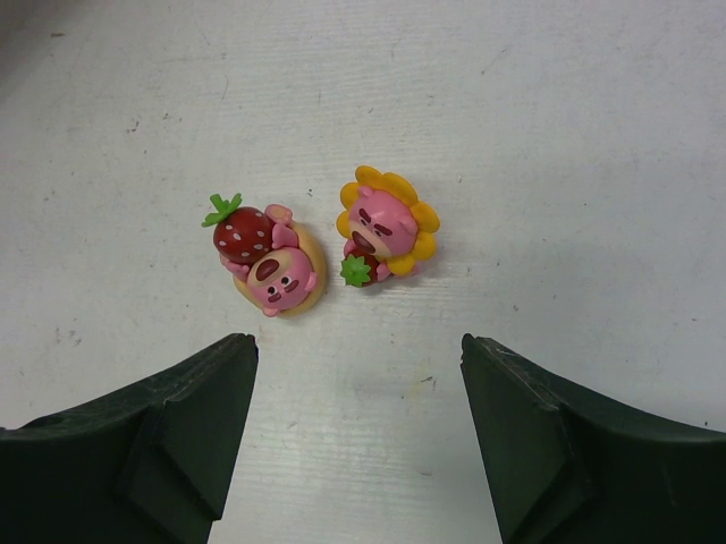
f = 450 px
**Question:** To carry something from the strawberry seen at (243, 231) over to the flower toy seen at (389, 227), which direction in the camera image does the arm travel, left or right?
A) right
B) left
**Answer:** A

**Question:** Which direction, right or left as seen by the camera, moves the strawberry seen at (243, 231) horizontally farther from the flower toy?
A) right
B) left
**Answer:** B

